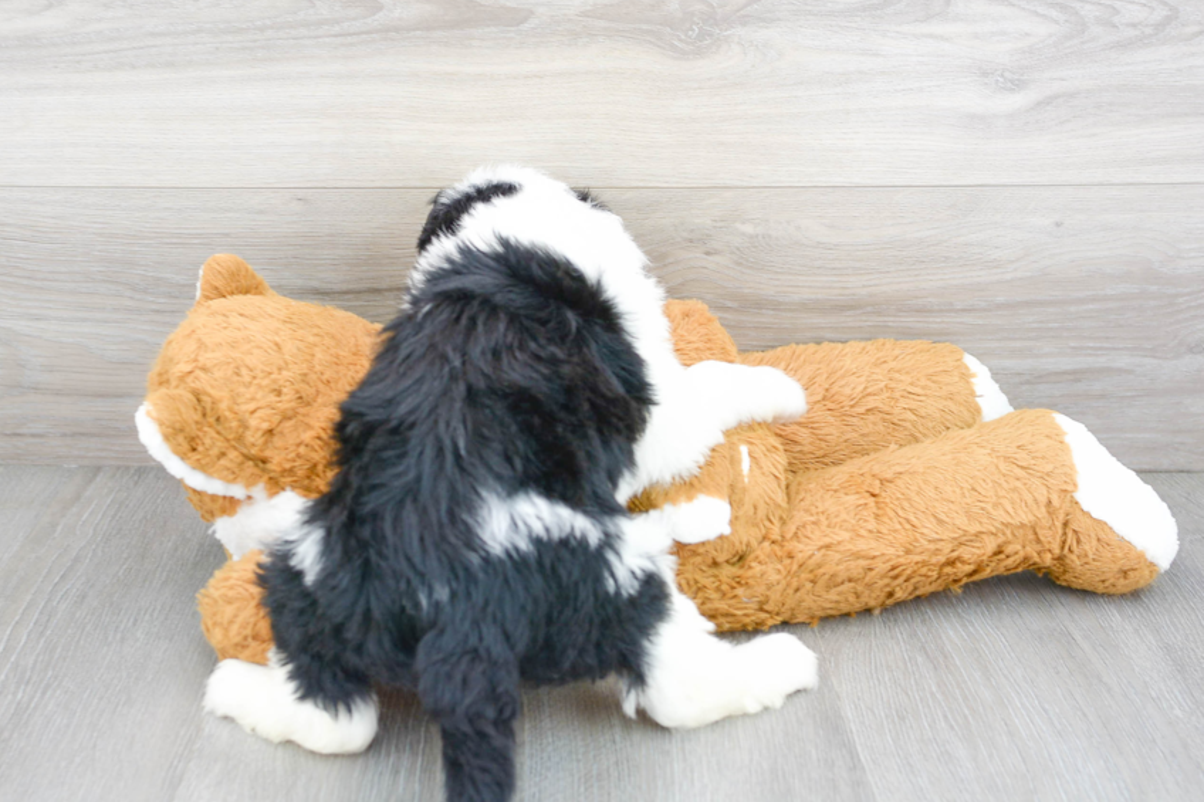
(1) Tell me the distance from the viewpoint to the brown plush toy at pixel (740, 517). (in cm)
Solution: 69.4
